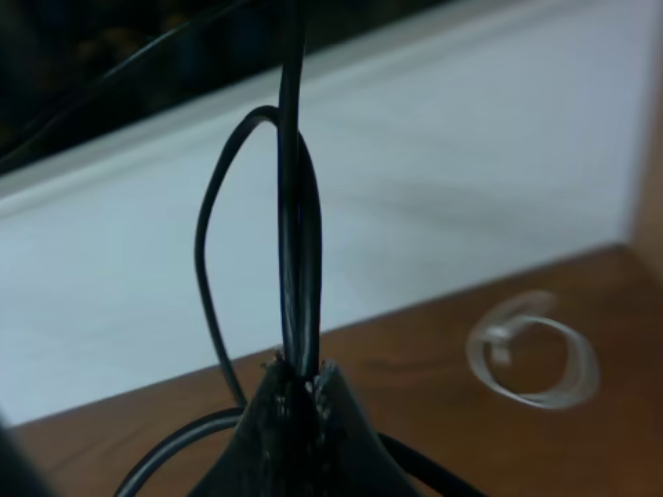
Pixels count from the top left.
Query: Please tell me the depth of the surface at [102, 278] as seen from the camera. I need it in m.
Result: Estimated at 0.53 m.
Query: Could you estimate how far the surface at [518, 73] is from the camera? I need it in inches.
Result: That's 19 in.
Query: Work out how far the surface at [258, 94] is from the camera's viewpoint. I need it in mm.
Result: Maybe 455 mm.
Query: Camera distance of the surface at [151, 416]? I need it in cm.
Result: Roughly 66 cm.
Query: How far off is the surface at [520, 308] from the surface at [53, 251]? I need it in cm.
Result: They're about 60 cm apart.
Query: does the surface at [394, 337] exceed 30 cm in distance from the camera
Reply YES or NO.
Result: YES
